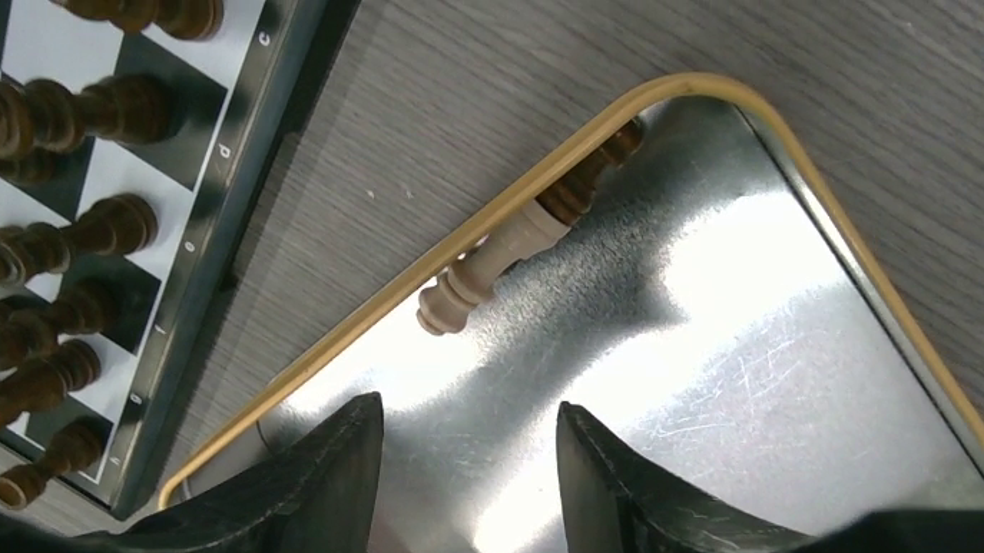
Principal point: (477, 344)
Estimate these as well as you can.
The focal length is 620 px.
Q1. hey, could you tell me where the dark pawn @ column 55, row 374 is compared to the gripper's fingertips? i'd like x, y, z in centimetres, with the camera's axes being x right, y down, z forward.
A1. (-12.9, -0.7, 4.3)

